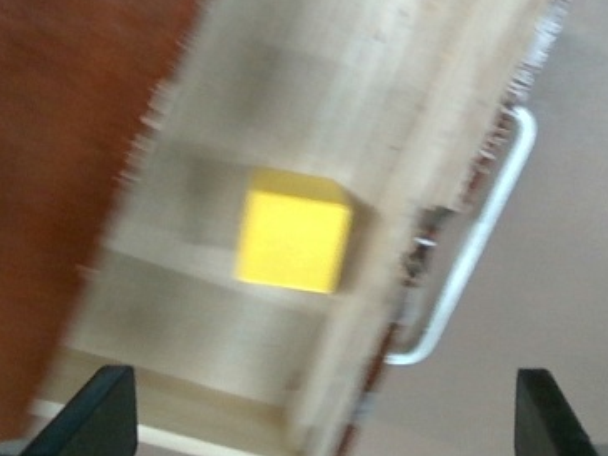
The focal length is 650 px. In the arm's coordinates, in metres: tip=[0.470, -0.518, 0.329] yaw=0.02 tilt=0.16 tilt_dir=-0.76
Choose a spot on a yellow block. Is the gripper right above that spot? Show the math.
Yellow block: at (296, 221)
Spot straight below the gripper: (307, 217)
Offset right in the image ≈ -0.006 m
Offset up in the image ≈ -0.002 m
Image right, in the arm's axes = (cos(yaw), sin(yaw)) = (cos(0.02), sin(0.02)) = (1.000, 0.020)
Image up, in the arm's axes = (-sin(yaw), cos(yaw)) = (-0.020, 1.000)
Move = offset right × image right + offset up × image up = -0.006 × (1.000, 0.020) + (-0.002) × (-0.020, 1.000) = (-0.006, -0.002) m
New position = tip + move = (0.470, -0.518) + (-0.006, -0.002) = (0.464, -0.520) m
Distance to move = √((-0.006)² + (-0.002)²) = 0.006 m
Lined up (within 0.02 m)? 0.006 < 0.02, so yes
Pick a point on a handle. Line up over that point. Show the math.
Handle: at (418, 351)
Spot straight below the gripper: (307, 217)
Offset right in the image ≈ 0.060 m
Offset up in the image ≈ -0.090 m
Image right, in the arm's axes = (cos(yaw), sin(yaw)) = (cos(0.02), sin(0.02)) = (1.000, 0.020)
Image up, in the arm's axes = (-sin(yaw), cos(yaw)) = (-0.020, 1.000)
Move = offset right × image right + offset up × image up = 0.060 × (1.000, 0.020) + (-0.090) × (-0.020, 1.000) = (0.062, -0.089) m
New position = tip + move = (0.470, -0.518) + (0.062, -0.089) = (0.532, -0.607) m
Distance to move = √(0.062² + (-0.089)²) = 0.108 m
Lined up before moving (within 0.02 m)? 0.108 ≥ 0.02, so no
